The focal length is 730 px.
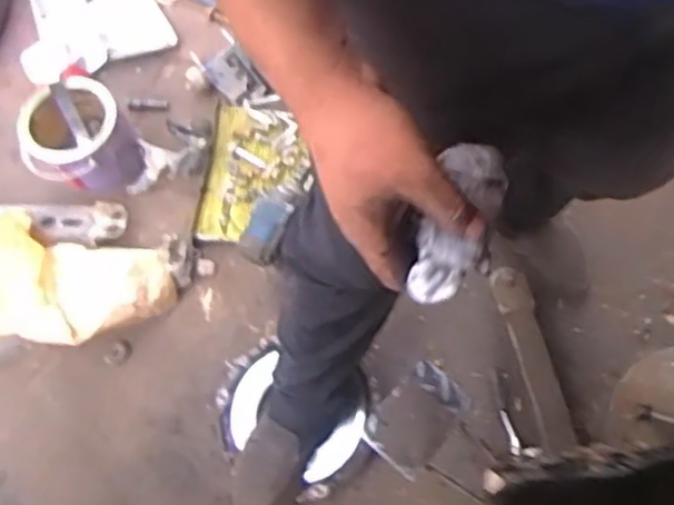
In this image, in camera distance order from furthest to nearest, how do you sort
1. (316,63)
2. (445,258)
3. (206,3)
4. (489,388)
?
(206,3) > (489,388) > (445,258) > (316,63)

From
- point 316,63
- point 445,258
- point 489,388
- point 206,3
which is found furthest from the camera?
point 206,3

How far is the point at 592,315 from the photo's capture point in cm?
120.3

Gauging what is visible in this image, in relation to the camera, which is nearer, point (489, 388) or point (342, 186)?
point (342, 186)

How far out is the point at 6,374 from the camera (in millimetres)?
1277

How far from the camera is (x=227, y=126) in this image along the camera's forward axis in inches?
53.14

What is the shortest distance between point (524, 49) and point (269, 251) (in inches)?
24.18

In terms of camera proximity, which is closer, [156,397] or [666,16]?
[666,16]

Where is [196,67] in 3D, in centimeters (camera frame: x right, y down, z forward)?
(-25.1, -34.6, 136.9)

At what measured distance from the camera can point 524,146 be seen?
2.256ft

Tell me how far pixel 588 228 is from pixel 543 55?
0.81 metres

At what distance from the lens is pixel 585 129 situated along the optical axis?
2.029ft

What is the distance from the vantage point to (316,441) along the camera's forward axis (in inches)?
44.96

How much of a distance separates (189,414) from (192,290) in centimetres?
19.7

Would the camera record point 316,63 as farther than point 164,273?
No

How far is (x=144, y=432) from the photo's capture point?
4.009 feet

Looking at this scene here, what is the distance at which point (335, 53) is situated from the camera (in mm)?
401

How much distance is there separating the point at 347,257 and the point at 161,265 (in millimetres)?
548

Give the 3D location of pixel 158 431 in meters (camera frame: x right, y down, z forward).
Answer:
(-0.266, 0.271, 1.220)

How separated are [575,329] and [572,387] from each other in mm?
97

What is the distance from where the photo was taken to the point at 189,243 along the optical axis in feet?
4.24

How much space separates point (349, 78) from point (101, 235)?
3.130 ft

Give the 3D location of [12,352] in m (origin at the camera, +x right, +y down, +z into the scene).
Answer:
(-0.501, 0.150, 1.271)
